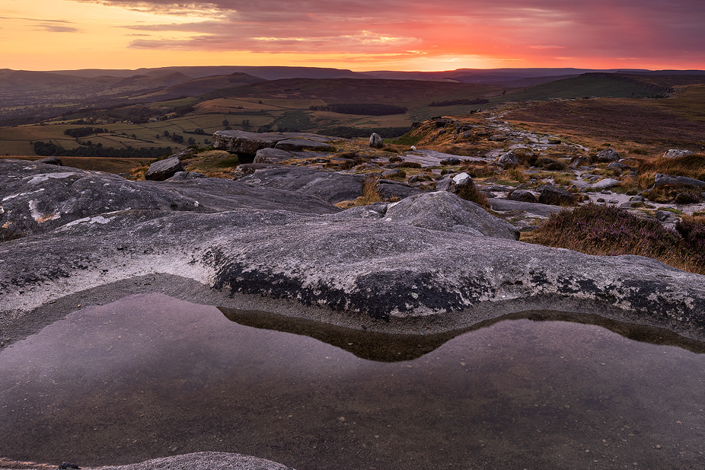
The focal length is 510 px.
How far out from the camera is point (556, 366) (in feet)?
26.5

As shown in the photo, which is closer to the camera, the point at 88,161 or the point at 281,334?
the point at 281,334

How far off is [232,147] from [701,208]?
127 feet

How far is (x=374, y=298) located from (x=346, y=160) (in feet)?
115

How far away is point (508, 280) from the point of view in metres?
10.5

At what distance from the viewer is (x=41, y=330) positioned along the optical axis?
391 inches

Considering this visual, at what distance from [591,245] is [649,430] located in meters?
10.3

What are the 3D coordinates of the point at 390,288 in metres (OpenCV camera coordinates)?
(0.79, 1.00, 9.97)

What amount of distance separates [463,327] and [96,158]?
5746cm

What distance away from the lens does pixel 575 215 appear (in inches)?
710

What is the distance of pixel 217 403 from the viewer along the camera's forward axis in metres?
7.61

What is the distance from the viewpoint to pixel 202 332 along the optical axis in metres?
9.68

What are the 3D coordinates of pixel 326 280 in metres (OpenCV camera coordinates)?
(-0.48, 0.89, 10.54)

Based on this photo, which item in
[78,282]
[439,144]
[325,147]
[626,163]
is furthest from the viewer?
[439,144]

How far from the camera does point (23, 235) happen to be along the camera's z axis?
586 inches

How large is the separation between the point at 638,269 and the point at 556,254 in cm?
172

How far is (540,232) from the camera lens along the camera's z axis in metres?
17.6

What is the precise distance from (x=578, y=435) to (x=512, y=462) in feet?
3.51

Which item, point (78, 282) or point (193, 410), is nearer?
point (193, 410)

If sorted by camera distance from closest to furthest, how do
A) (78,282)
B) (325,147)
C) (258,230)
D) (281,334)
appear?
(281,334)
(78,282)
(258,230)
(325,147)

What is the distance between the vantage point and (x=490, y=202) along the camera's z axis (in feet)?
80.2

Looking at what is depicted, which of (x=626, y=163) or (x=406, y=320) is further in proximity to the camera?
(x=626, y=163)

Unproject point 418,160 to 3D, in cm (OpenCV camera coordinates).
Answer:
(616, -690, 4531)
